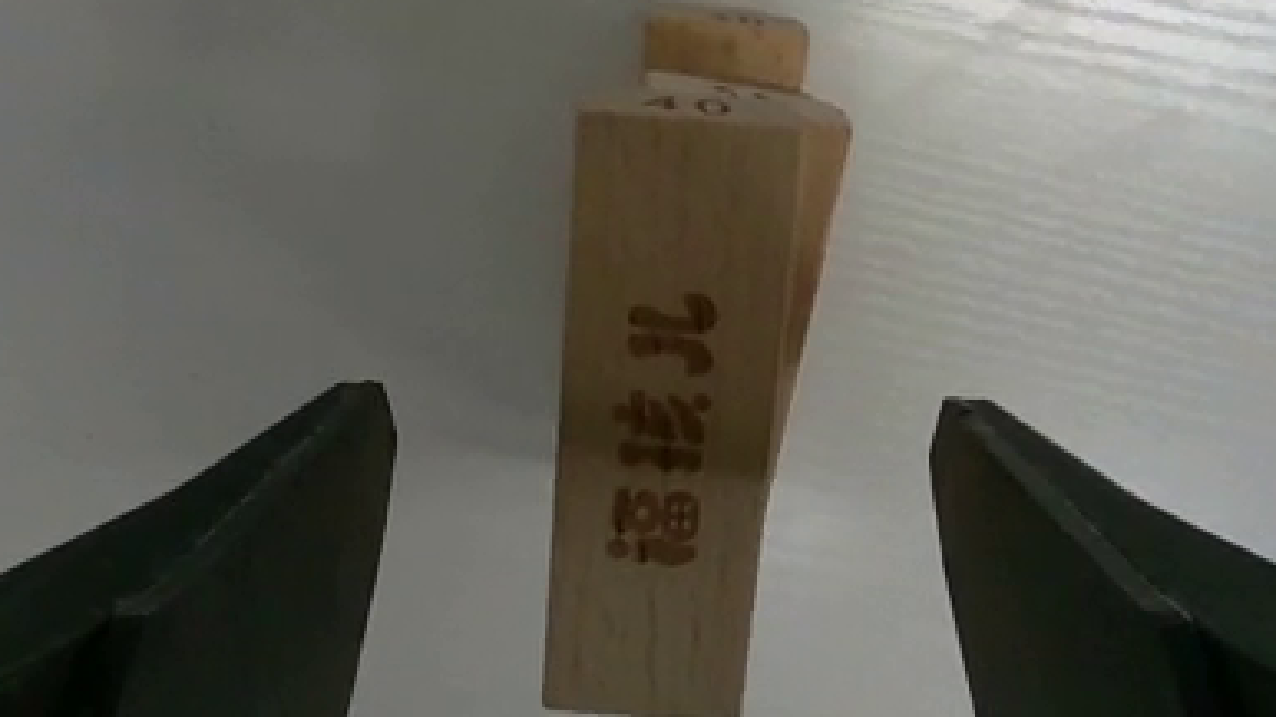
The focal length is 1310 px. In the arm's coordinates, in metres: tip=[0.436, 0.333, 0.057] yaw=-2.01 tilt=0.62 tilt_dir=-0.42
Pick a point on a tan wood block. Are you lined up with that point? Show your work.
Tan wood block: pixel (692, 166)
Where the gripper would land if lowered vertically: (650, 419)
Error right in the image ≈ 0.004 m
Error up in the image ≈ 0.031 m
Image right, in the arm's axes = (cos(yaw), sin(yaw)) = (cos(-2.01), sin(-2.01)) = (-0.425, -0.905)
Image up, in the arm's axes = (-sin(yaw), cos(yaw)) = (0.905, -0.425)
Move = error right · image right + error up · image up = 0.004 · (-0.425, -0.905) + 0.031 · (0.905, -0.425) = (0.026, -0.017) m
Target = tip + move = (0.436, 0.333) + (0.026, -0.017) = (0.462, 0.316) m
Distance to move = √(0.026² + (-0.017)²) = 0.031 m
Lined up (within 0.02 m)? 0.031 ≥ 0.02, so no
